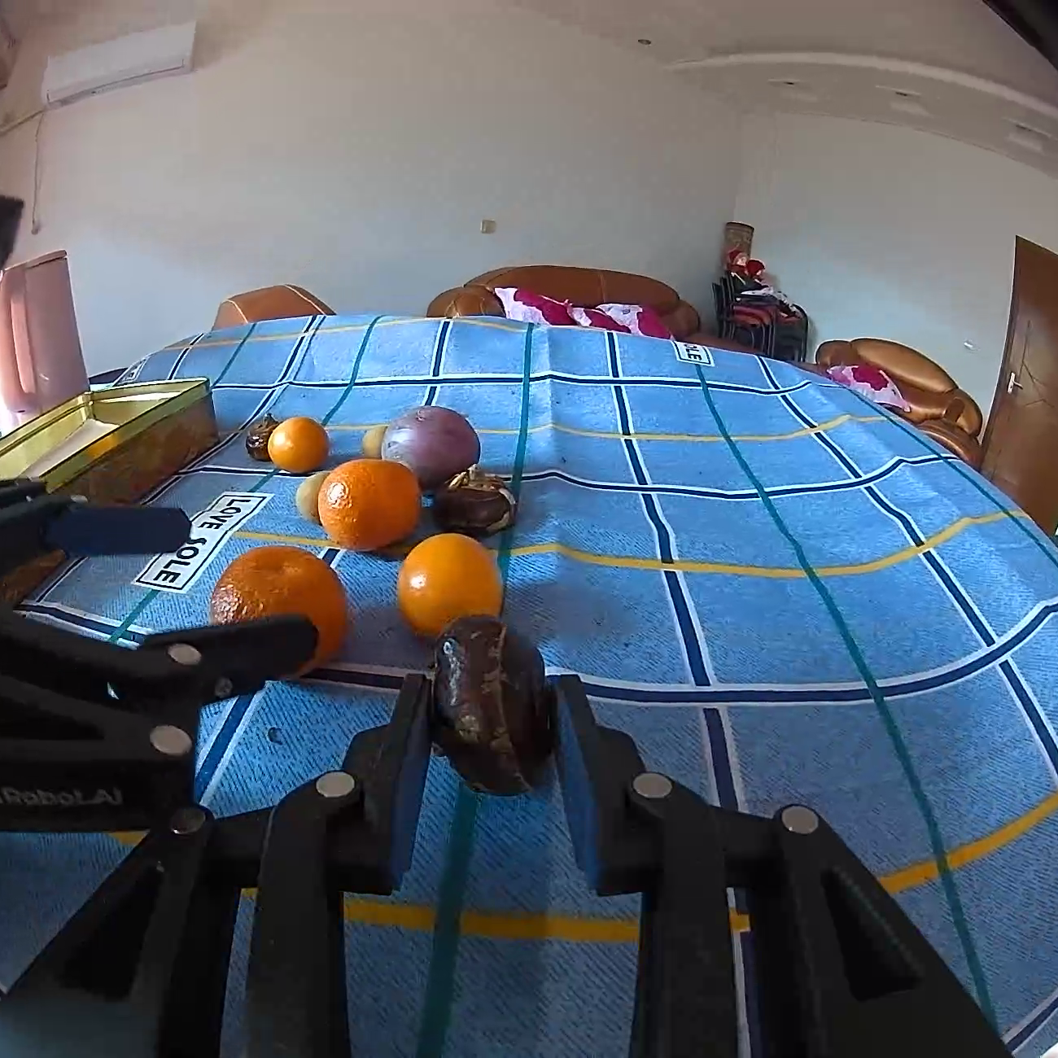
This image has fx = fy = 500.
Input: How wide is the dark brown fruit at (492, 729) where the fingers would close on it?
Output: 26 mm
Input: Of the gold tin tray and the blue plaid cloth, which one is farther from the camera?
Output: the gold tin tray
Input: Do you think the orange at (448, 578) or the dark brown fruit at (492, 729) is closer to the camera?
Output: the dark brown fruit
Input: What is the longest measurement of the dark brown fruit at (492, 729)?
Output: 42 mm
